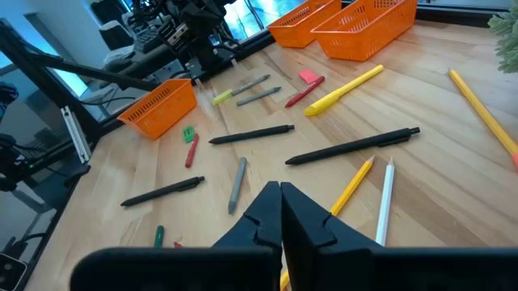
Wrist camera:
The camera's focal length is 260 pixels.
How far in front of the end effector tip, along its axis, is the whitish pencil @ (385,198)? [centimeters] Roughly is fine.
about 10 centimeters

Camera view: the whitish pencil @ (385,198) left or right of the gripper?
right

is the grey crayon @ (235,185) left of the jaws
yes

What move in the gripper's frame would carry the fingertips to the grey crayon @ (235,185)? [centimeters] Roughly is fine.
4 centimeters to the left / 10 centimeters down / 19 centimeters forward

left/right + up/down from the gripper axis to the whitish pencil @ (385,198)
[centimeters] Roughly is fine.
10 centimeters to the right / 7 centimeters down

